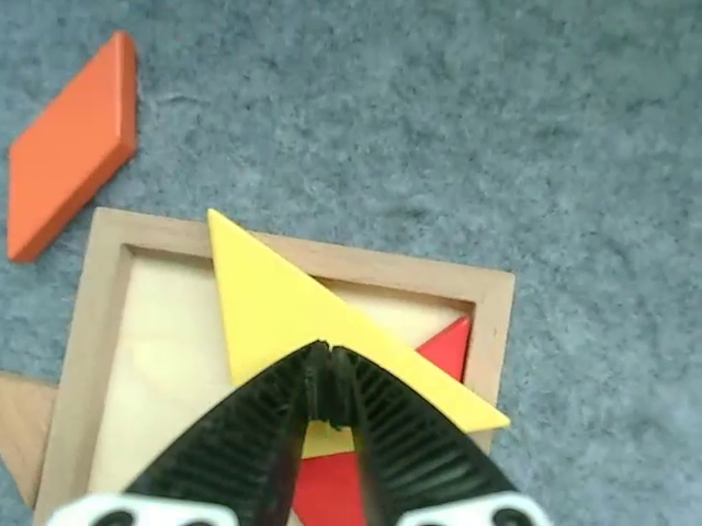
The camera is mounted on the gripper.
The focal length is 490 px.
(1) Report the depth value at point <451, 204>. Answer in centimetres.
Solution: 14.6 centimetres
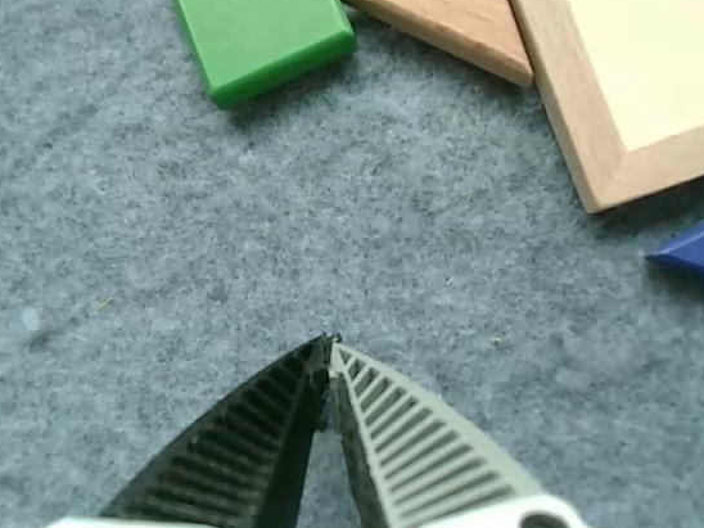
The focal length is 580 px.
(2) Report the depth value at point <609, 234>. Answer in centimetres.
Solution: 12.8 centimetres
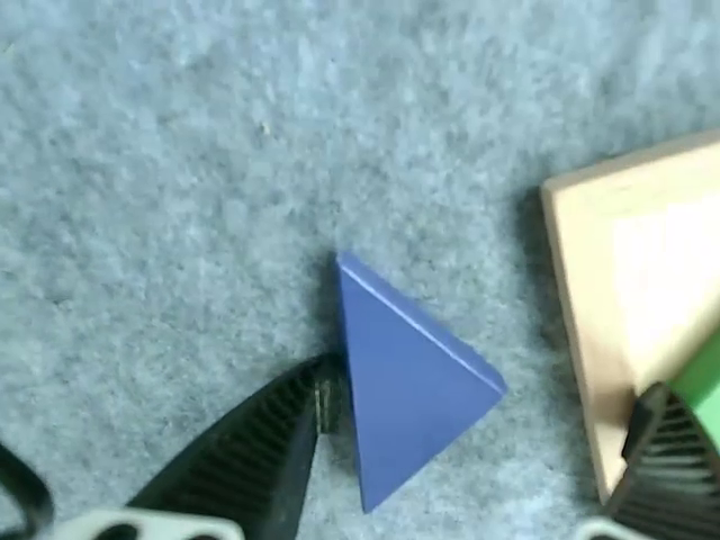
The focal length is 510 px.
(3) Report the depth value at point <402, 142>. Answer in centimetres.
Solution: 9.6 centimetres
